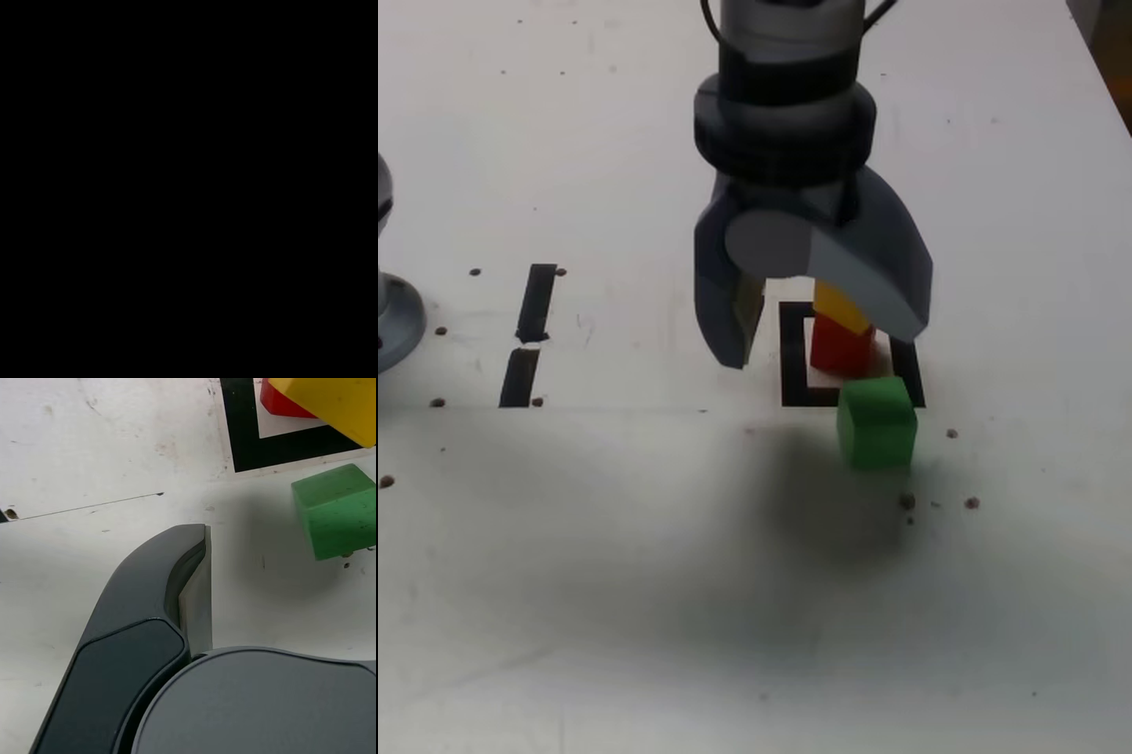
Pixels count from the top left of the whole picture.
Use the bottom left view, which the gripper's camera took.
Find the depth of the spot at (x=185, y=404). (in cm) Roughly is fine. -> approx. 18cm
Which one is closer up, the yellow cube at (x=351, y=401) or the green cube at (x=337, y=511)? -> the yellow cube
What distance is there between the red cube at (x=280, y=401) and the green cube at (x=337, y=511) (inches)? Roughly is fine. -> approx. 3in
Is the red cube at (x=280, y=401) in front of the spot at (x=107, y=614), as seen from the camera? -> nope
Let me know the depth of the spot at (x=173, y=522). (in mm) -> approx. 225mm
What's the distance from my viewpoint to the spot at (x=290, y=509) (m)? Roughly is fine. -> approx. 0.21m
